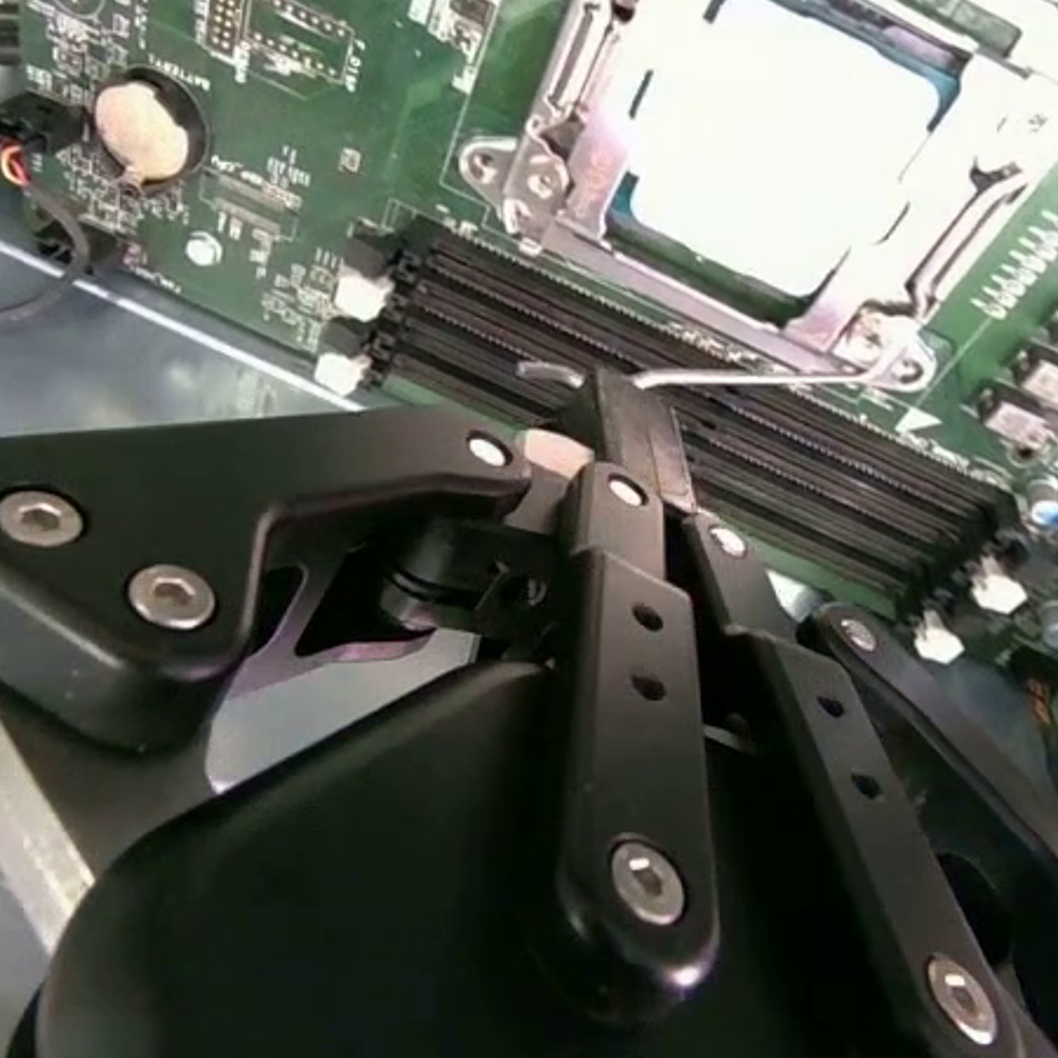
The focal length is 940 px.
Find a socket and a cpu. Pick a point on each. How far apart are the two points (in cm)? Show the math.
Socket: at (530, 163), depth ≈ 17.4 cm
Cpu: at (786, 128), depth ≈ 15.7 cm
Gap in the image plane ≈ 4.4 cm
Depth gap = 17.4 - 15.7 = 1.7 cm
Straight-line distance = √(gap in the image plane² + depth gap²) = √(4.4² + 1.7²) = 4.7 cm
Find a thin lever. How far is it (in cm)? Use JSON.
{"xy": [767, 377], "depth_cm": 19.4}
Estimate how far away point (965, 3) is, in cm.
14.5
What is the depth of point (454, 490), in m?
0.110
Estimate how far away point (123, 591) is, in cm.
7.2
